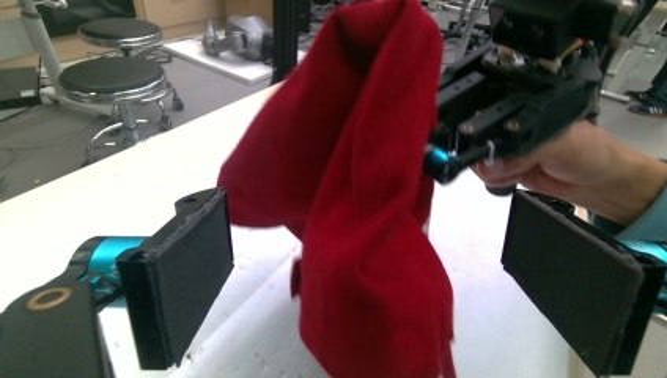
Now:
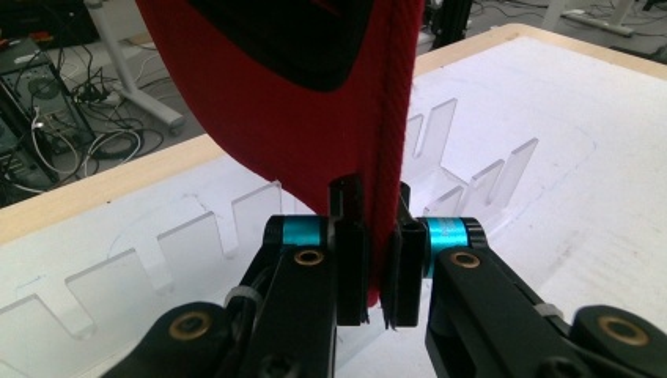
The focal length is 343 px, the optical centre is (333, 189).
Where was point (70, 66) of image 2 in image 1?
out of view
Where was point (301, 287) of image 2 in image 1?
on the gripper
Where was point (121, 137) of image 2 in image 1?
out of view
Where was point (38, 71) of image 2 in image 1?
out of view
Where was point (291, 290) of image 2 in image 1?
on the gripper
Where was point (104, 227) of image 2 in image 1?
out of view
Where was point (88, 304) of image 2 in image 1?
out of view
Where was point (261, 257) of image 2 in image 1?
on the gripper
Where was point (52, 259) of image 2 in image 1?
out of view
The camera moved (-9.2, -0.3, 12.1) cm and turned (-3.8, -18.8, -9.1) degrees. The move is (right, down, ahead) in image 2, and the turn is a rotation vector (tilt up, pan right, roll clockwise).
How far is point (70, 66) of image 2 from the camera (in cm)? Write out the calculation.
Match in image 1: out of view, so can't triangulate
Depth by eye ≈ 193.1 cm
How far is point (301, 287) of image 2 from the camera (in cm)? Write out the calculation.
Match in image 1: it moves with the camera, so can't triangulate
Depth by eye ≈ 6.3 cm
